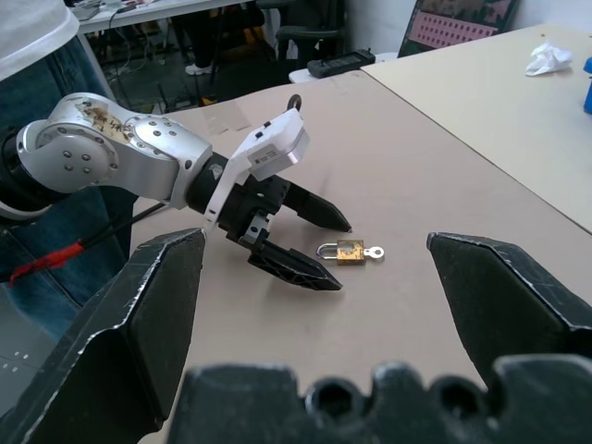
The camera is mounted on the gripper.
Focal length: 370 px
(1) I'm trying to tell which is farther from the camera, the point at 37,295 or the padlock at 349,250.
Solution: The point at 37,295
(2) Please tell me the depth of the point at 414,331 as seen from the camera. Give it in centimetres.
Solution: Around 25.4 cm
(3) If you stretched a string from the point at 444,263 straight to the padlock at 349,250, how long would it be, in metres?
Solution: Around 0.221 m
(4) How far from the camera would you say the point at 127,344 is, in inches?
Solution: Around 2.3 in
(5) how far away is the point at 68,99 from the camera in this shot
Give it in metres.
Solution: Around 0.264 m
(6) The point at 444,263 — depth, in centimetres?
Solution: Around 9.3 cm
